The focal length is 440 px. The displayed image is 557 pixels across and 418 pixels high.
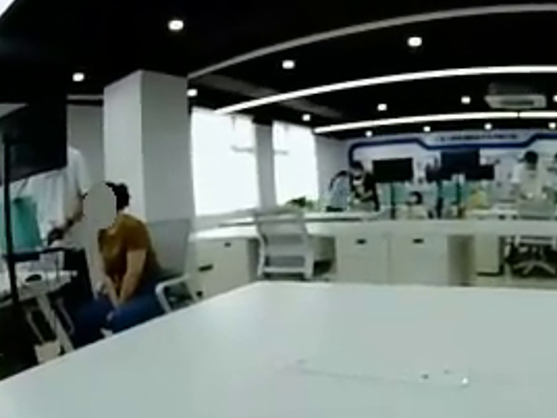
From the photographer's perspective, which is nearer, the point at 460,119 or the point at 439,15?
the point at 439,15

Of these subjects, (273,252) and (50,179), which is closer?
(50,179)

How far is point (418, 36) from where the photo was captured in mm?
4025

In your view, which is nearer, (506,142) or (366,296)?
(366,296)

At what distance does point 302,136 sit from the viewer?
221.30 inches

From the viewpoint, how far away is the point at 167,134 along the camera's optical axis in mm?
4474

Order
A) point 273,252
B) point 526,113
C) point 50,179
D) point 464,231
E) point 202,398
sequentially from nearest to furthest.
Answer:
point 202,398, point 50,179, point 464,231, point 273,252, point 526,113

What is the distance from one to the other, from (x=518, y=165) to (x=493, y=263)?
132.9 cm

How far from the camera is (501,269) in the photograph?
4328 mm

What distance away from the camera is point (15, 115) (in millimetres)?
1764

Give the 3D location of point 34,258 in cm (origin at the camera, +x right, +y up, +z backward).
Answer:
(-111.8, -16.8, -176.2)

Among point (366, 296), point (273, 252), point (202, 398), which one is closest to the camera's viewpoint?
point (202, 398)

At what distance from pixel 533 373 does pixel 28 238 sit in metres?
1.95

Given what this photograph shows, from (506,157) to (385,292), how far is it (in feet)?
14.92

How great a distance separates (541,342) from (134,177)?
4.17 metres

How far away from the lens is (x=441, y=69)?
458.7cm

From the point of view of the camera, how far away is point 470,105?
492.7 centimetres

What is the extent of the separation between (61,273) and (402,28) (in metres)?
3.52

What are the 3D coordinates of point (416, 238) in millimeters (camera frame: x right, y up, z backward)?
(863, -174, -2650)

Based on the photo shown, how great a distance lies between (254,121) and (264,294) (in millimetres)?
4701

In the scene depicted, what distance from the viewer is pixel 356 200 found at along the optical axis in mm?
5043

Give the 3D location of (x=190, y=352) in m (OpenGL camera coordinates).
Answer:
(-0.165, -0.248, -0.745)

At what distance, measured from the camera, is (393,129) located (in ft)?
17.69
